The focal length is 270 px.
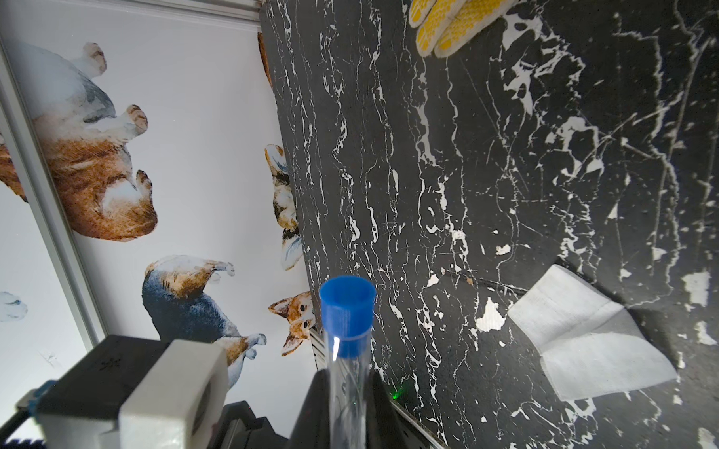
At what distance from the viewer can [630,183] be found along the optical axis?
18.0 cm

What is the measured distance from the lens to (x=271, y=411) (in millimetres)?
672

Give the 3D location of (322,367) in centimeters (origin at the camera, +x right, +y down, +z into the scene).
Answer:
(-10.4, 36.9, 71.8)

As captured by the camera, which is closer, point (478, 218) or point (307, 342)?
point (478, 218)

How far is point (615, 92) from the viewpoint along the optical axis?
178 millimetres

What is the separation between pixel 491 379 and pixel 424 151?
0.814ft

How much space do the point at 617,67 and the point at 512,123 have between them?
0.211 feet

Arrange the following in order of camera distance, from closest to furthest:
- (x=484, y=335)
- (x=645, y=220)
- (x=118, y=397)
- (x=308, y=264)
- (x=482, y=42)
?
(x=118, y=397) → (x=645, y=220) → (x=482, y=42) → (x=484, y=335) → (x=308, y=264)

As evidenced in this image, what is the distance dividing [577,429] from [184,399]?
1.042ft

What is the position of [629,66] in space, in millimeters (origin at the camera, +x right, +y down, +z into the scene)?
(165, -90, 171)

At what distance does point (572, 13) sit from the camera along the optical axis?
0.610 feet

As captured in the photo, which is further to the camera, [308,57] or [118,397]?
[308,57]

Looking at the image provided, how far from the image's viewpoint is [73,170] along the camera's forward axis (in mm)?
433

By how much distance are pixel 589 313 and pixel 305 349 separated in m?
0.66

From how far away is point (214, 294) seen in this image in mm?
573

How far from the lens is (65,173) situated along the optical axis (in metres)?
0.43

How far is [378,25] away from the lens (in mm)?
315
